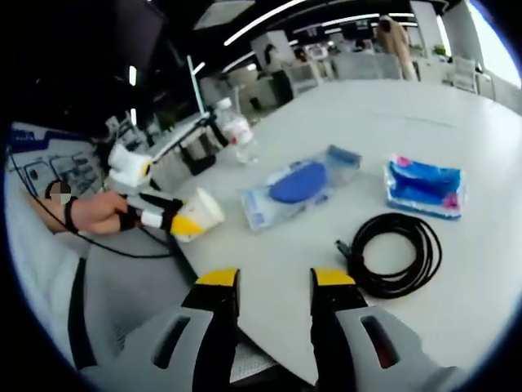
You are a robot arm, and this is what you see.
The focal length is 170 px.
A scan reads the image's pixels row by row starting from the top. Which does it reach first, the tissue packet at (265,212) or the bottle at (234,126)?
the bottle
Cropping away the lower part of the picture bit by bit, which of the cup or the bottle at (234,126) is the last to remain?
the bottle
